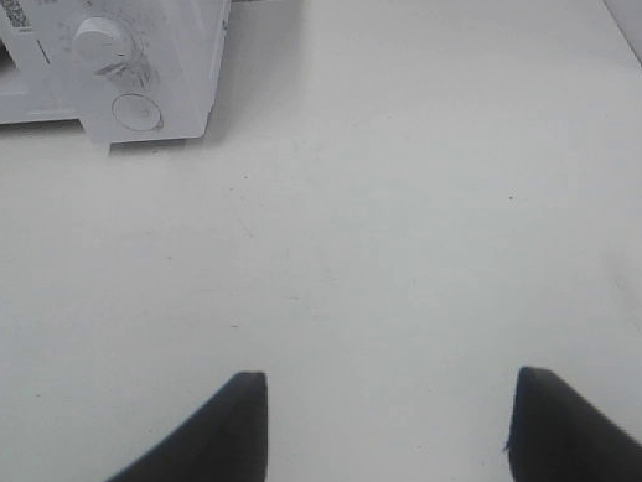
Find the offset of the microwave located at x=143, y=53 from the fingertip point, expressed in the gripper frame. Answer in a sentence.

The arm brings its fingertips to the microwave located at x=143, y=53 by translating the gripper 17.0cm left, 4.7cm up and 37.4cm forward.

